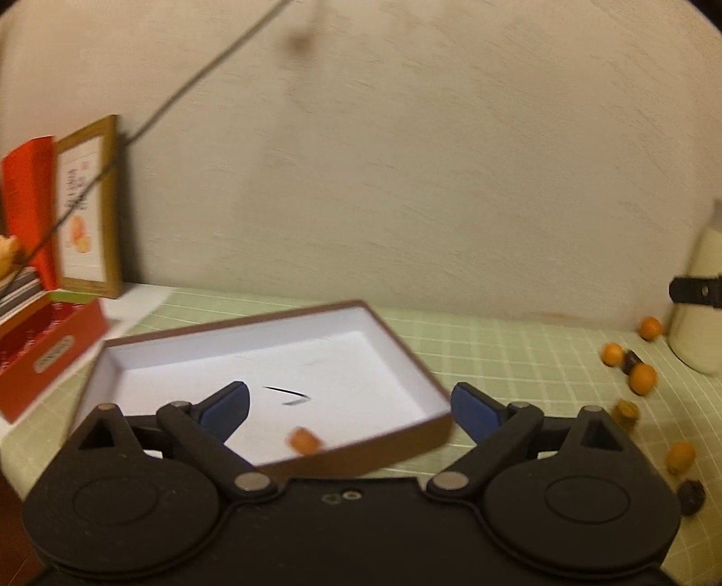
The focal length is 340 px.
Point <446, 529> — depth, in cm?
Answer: 4.8 cm
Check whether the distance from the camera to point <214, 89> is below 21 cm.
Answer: no
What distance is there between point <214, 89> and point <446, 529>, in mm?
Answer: 578 mm
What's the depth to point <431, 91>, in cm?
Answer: 37.2 cm
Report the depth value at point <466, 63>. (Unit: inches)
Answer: 13.5 in
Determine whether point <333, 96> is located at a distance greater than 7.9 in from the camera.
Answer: yes
